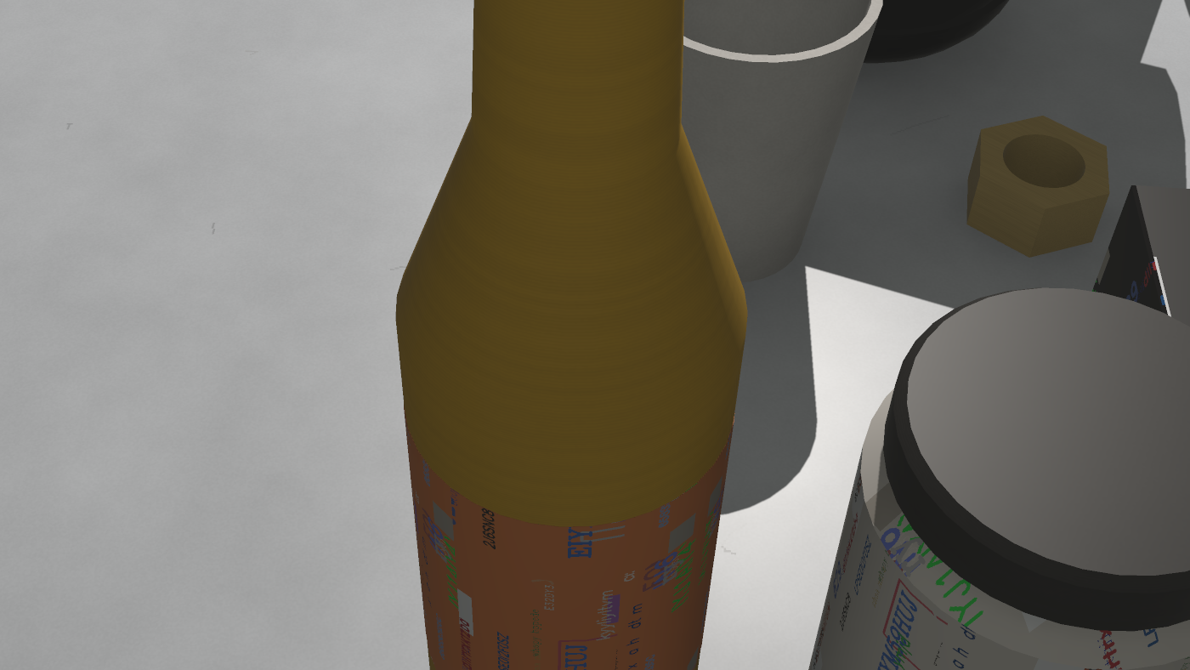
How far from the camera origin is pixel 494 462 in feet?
0.834

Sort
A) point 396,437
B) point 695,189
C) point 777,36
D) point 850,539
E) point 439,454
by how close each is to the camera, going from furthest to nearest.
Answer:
1. point 777,36
2. point 396,437
3. point 850,539
4. point 439,454
5. point 695,189

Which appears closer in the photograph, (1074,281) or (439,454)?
(439,454)

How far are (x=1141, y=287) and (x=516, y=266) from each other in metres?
0.200

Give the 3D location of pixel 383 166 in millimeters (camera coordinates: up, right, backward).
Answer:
(54, -67, -497)

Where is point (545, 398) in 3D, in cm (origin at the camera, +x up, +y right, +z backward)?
(-1.0, -0.8, -24.3)

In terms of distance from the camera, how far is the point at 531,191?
0.747 ft

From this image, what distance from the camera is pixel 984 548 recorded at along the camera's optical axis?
252 mm

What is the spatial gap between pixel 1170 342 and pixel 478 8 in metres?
0.144

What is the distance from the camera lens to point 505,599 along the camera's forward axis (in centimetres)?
28.2

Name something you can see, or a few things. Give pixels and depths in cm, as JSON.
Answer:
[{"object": "nut", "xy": [1028, 205], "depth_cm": 46.5}]

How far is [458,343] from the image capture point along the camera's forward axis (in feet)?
0.804

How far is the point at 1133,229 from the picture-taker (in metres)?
0.383

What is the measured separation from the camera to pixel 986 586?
0.257 metres

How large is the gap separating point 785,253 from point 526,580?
0.694ft

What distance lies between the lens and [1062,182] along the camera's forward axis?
1.613ft

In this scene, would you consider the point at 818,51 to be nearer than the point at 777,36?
Yes

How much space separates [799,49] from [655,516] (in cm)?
22.7
